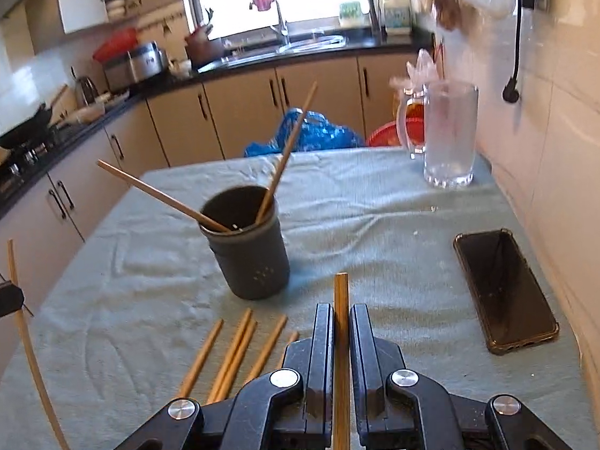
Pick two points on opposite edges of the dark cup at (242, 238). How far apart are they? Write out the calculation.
Actual span ≈ 12.3 cm
Endpoints: (232, 188), (256, 299)
Span in the image = √((256 − 232)² + (299 − 188)²) = 114 px
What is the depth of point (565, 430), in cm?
18.5
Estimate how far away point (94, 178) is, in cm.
108.5
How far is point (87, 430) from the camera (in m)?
0.21
